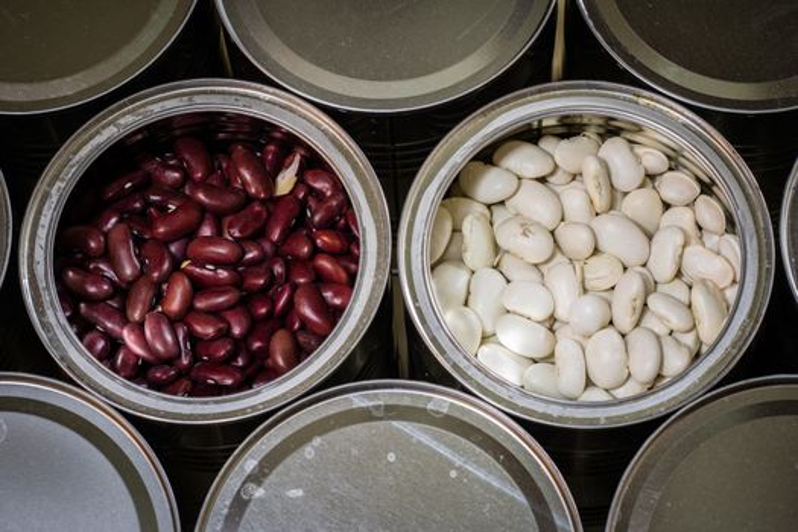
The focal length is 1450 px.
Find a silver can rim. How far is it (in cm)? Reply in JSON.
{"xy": [146, 116], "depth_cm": 31.7}
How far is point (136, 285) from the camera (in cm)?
31.8
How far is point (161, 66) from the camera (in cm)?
32.2
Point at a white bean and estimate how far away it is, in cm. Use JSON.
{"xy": [487, 298], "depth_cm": 32.7}
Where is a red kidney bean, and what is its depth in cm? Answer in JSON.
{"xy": [216, 198], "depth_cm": 32.3}
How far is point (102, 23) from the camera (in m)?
0.331
